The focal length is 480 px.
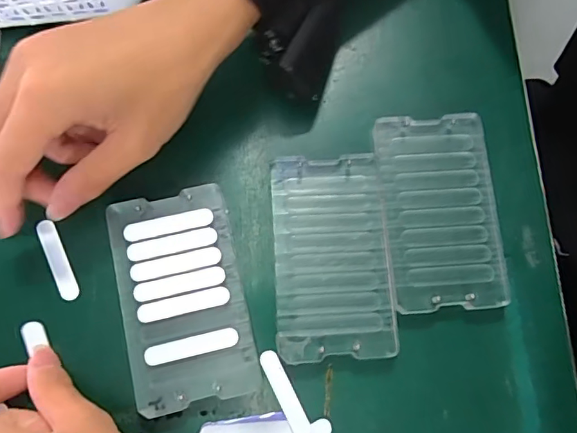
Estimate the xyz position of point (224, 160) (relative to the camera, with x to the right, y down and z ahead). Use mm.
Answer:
(-41, -35, 309)

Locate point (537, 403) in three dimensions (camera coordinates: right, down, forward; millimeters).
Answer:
(146, 110, 272)

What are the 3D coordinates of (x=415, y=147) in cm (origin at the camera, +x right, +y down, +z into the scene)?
(8.0, -4.3, 30.3)

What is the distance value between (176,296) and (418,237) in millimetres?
146

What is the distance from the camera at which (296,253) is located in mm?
281

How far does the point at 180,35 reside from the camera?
9.86 inches

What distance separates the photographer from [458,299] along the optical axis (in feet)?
0.91

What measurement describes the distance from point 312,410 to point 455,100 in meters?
0.21

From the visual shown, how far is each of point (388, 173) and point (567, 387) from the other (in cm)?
16.7

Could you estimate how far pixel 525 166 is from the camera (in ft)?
1.00

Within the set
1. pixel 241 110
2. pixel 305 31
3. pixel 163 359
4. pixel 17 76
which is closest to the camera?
pixel 17 76

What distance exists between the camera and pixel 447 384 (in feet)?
0.90

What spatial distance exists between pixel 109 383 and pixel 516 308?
24.2cm

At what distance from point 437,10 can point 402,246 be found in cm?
17.7

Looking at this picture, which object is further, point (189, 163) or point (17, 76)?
point (189, 163)

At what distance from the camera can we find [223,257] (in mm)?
279

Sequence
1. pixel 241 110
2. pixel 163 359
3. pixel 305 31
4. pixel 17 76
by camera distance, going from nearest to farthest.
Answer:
pixel 17 76 < pixel 163 359 < pixel 305 31 < pixel 241 110

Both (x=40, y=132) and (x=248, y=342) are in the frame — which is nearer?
(x=40, y=132)

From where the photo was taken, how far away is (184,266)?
0.28 m

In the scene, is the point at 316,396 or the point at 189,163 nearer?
the point at 316,396

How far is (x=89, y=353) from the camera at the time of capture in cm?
27.2

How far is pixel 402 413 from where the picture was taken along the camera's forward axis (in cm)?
26.8

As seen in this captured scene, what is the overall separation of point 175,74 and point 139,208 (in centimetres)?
8.3
